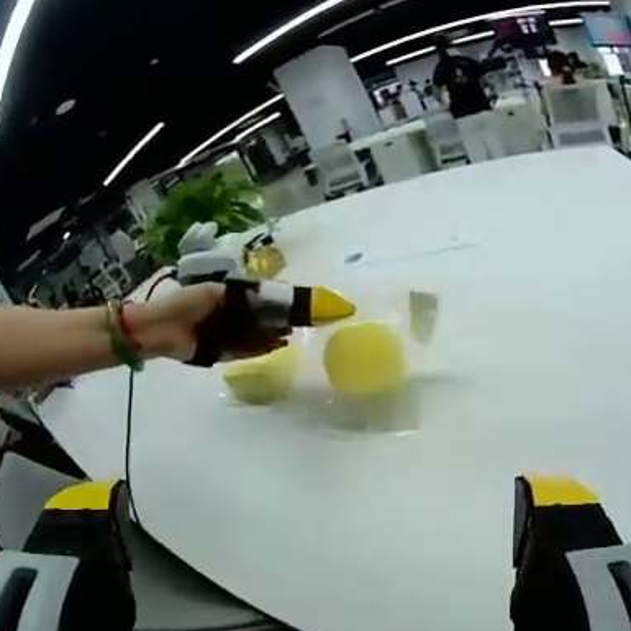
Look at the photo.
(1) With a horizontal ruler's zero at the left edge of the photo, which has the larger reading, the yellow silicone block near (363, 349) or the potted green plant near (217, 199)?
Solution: The yellow silicone block.
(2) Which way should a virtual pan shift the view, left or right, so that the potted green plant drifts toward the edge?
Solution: Right.
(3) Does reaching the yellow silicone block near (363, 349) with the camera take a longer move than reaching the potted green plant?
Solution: No.
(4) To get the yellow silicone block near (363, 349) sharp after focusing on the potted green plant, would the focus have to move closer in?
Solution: Yes.
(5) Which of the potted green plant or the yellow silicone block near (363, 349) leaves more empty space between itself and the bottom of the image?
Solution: The potted green plant.
